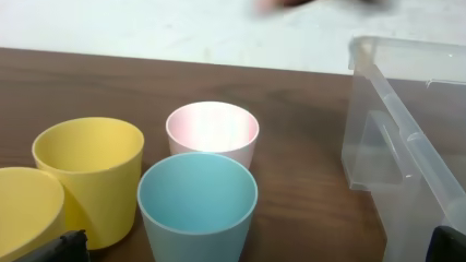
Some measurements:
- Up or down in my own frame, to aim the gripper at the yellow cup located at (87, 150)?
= down
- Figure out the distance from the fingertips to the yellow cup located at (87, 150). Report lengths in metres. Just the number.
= 0.256
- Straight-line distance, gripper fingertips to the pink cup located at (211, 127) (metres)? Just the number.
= 0.277
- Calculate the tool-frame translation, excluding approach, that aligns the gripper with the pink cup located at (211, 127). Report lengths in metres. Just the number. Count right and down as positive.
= (-0.042, 0.094)
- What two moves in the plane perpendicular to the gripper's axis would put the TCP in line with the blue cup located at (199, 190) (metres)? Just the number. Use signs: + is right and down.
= (-0.041, 0.097)
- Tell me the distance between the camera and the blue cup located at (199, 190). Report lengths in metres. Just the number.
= 0.277
